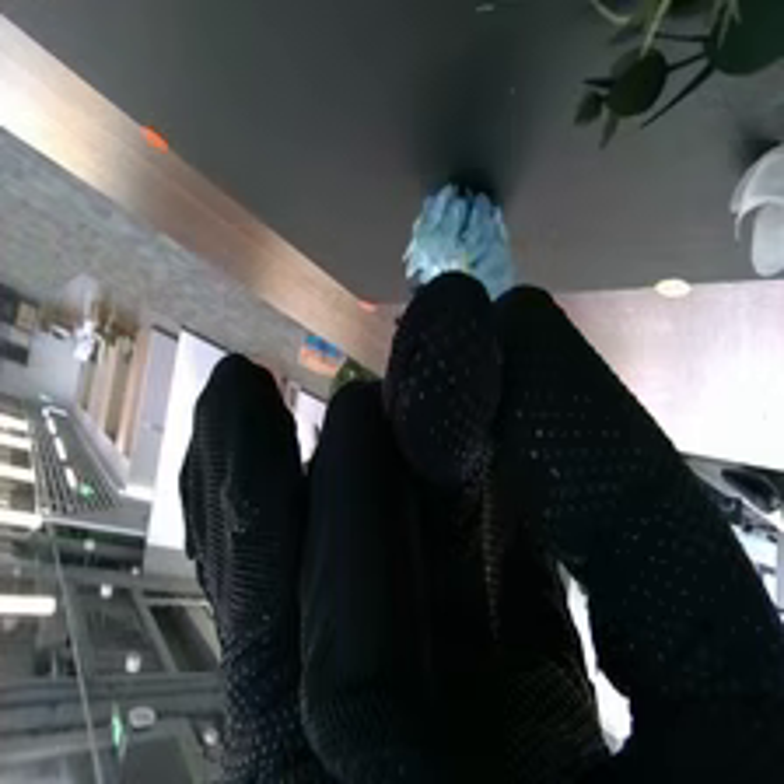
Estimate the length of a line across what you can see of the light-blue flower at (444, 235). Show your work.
Actual size ≈ 4.1 cm
Opposite edges: (410, 231), (507, 244)
Size in the image = sqrt((507 - 410)^2 + (244 - 231)^2) = 98 px
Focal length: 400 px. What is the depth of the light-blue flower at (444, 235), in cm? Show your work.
Depth = focal length * actual size / size in the image = 400 * 4.1 / 98 = 16.7 cm
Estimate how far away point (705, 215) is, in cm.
13.8
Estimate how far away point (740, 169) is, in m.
0.121
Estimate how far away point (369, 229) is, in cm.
21.9
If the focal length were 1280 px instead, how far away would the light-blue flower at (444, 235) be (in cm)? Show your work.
Depth = focal length * actual size / size in the image = 1280 * 4.1 / 98 = 53.6 cm
